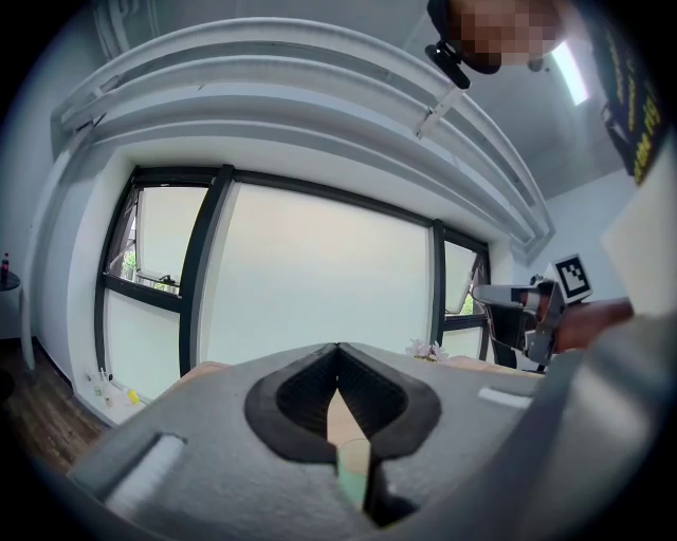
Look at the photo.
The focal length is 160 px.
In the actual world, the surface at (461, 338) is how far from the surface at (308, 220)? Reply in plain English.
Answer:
A straight line from the surface at (461, 338) to the surface at (308, 220) would be 1725 mm long.
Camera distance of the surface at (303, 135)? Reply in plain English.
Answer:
Relative to the camera, the surface at (303, 135) sits at a depth of 712 mm.
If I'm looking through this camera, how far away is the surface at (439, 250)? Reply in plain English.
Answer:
From the look of it, the surface at (439, 250) is 1204 mm from the camera.
